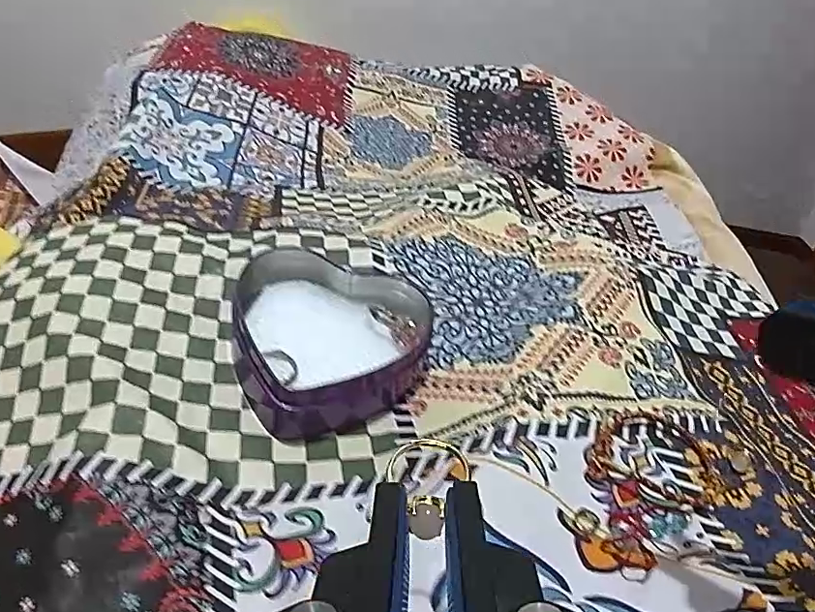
How wide does the hand have to open to take the heart-shaped tin? Tell me briefly. I'd put it at 0.091m.
The heart-shaped tin or the patchwork bedspread at pixel x=81, y=490: which one is farther away from the camera? Tell me briefly. That's the heart-shaped tin.
